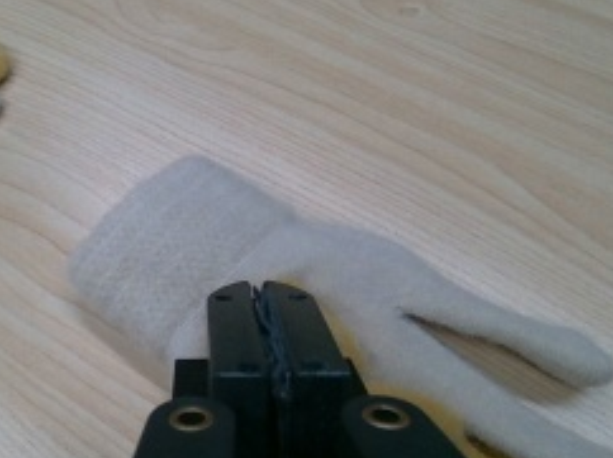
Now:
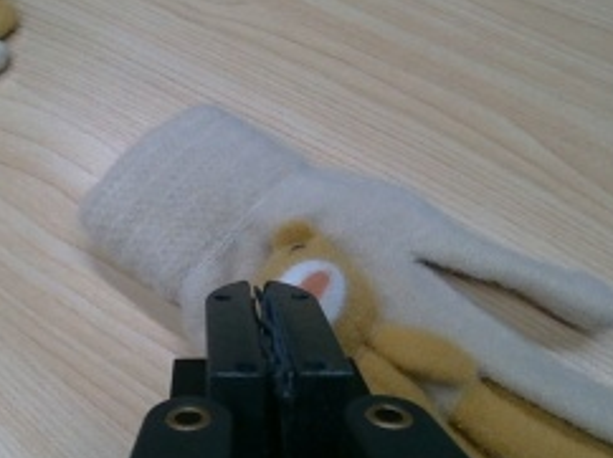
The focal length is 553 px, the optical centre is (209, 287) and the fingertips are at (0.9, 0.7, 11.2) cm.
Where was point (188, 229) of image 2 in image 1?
[174, 286]
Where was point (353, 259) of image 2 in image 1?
[339, 315]
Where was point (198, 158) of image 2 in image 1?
[185, 212]
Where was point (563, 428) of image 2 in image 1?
out of view
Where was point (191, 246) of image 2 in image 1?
[177, 304]
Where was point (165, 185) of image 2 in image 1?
[152, 242]
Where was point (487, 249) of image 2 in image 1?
[473, 304]
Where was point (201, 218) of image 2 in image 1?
[187, 276]
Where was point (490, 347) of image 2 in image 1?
[477, 405]
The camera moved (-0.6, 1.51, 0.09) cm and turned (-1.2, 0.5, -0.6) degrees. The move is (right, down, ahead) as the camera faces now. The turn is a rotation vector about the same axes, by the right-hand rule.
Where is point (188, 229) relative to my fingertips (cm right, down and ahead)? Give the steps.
Same point in image 1: (174, 286)
Lens distortion: small
With the camera's turn undone = (174, 286) rotated by (1.2, -0.5, 0.6) degrees = (169, 274)
Disparity in y = 274 - 229 = 45 px
Pixels from centre = 274 - 287 = -13 px
Depth = (focal length · move down - pixels from centre · move ahead) / disparity = (553 · 1.51 - (-13) · 0.09) / 45 = (835.03 - (-1.17)) / 45 = 836.2 / 45 = 18.6 cm
Right of the camera = (x - centre x) · depth / focal length = (188 - 209) · 18.6 / 553 = -0.7 cm
Down from the camera = (y - centre y) · depth / focal length = (229 - 287) · 18.6 / 553 = -2.0 cm
Offset = (right, down, depth) - fingertips = (-0.7, -2.0, 18.6) - (0.9, 0.7, 11.2) = (-1.6, -2.7, 7.4) cm
Would closing now pinch that exact spot? no
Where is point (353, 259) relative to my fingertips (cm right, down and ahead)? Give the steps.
Same point in image 1: (339, 315)
Lens distortion: small
With the camera's turn undone = (339, 315) rotated by (1.2, -0.5, 0.6) degrees = (334, 305)
Disparity in y = 305 - 259 = 46 px
Pixels from centre = 305 - 287 = 18 px
Depth = (focal length · move down - pixels from centre · move ahead) / disparity = (553 · 1.51 - 18 · 0.09) / 46 = (835.03 - 1.62) / 46 = 833.41 / 46 = 18.1 cm
Right of the camera = (x - centre x) · depth / focal length = (353 - 209) · 18.1 / 553 = 4.7 cm
Down from the camera = (y - centre y) · depth / focal length = (259 - 287) · 18.1 / 553 = -0.9 cm
Offset = (right, down, depth) - fingertips = (4.7, -0.9, 18.1) - (0.9, 0.7, 11.2) = (3.8, -1.6, 6.9) cm
Would closing now pinch that exact spot? no
